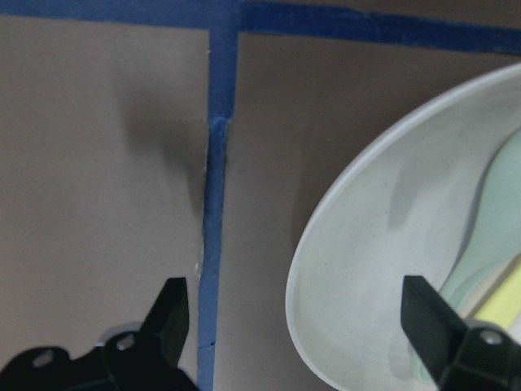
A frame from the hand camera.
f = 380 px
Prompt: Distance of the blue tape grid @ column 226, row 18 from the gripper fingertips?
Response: 0.106m

